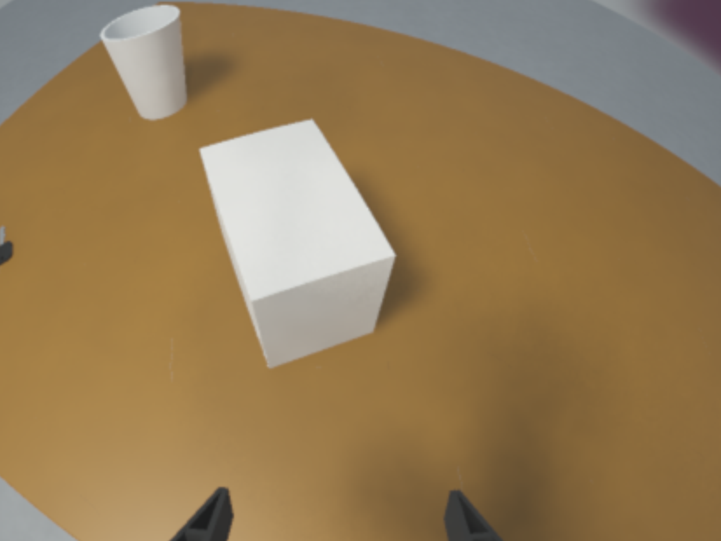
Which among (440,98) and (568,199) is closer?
(568,199)

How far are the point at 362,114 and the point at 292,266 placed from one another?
0.291m

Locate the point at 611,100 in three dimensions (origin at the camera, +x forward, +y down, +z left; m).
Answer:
(2.027, -1.002, -1.408)

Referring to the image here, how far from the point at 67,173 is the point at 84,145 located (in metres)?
0.045

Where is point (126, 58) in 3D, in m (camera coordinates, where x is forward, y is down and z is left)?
(0.349, -0.221, 0.221)

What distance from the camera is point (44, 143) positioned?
407 millimetres

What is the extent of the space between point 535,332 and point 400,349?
0.376 ft

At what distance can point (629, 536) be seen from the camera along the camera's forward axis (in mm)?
239

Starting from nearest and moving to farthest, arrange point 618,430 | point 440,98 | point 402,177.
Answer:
point 618,430, point 402,177, point 440,98

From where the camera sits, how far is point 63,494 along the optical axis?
0.217 meters

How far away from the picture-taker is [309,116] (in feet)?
1.451

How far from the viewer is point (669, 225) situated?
0.427 meters

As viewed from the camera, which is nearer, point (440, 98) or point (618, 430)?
point (618, 430)

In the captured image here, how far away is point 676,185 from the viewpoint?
477 mm

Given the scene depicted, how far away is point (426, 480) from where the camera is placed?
0.255 m

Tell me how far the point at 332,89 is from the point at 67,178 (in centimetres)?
31.0

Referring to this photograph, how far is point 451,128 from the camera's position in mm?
454
